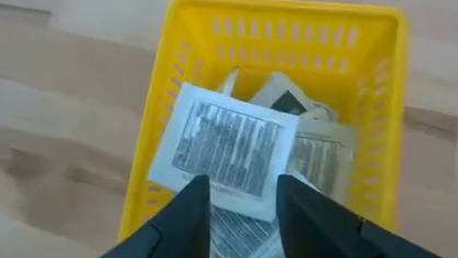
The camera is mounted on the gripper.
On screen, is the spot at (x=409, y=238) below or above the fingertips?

Below

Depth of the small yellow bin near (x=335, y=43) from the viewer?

~7.3 inches

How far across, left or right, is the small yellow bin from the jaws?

Right by 2.0 inches

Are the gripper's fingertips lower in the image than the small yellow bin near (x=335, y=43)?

Yes

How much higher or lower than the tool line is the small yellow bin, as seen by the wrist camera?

Up by 1.3 inches

